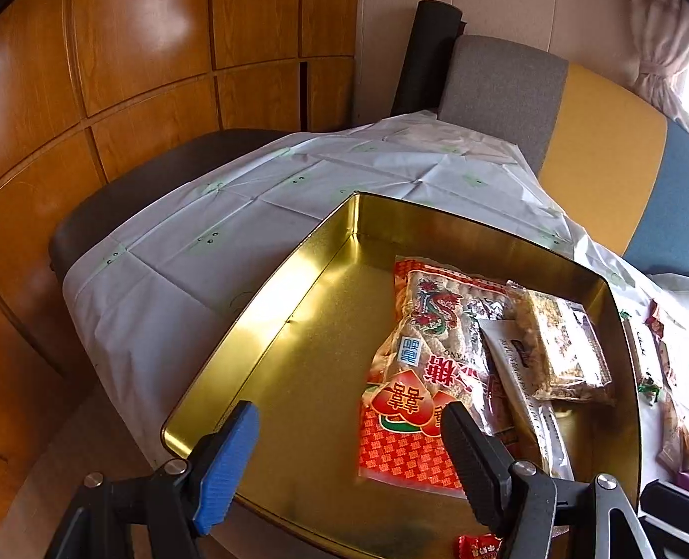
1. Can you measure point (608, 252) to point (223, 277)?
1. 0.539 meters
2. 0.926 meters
1. 0.539 meters
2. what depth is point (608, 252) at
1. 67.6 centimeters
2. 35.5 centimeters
2. 35.5 centimeters
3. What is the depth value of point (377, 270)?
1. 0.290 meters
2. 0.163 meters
1. 0.290 meters
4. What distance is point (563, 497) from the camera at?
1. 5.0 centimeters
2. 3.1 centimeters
1. 5.0 centimeters
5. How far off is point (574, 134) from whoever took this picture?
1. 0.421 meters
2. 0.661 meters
2. 0.661 meters
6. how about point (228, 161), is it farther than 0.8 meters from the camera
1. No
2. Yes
1. No
